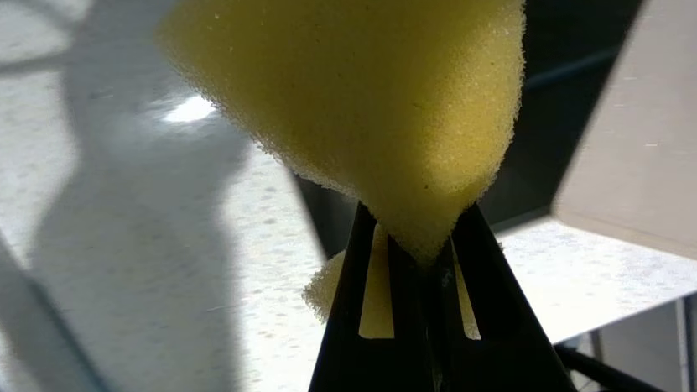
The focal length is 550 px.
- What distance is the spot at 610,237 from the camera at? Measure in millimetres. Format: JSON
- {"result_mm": 342}
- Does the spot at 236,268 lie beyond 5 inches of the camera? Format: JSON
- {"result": true}
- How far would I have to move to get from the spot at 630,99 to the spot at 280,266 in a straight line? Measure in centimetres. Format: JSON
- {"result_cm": 22.8}
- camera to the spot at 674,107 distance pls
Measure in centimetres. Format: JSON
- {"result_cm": 31.8}
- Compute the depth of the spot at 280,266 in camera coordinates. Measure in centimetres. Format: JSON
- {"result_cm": 32.3}
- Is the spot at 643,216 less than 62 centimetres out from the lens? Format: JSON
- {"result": true}
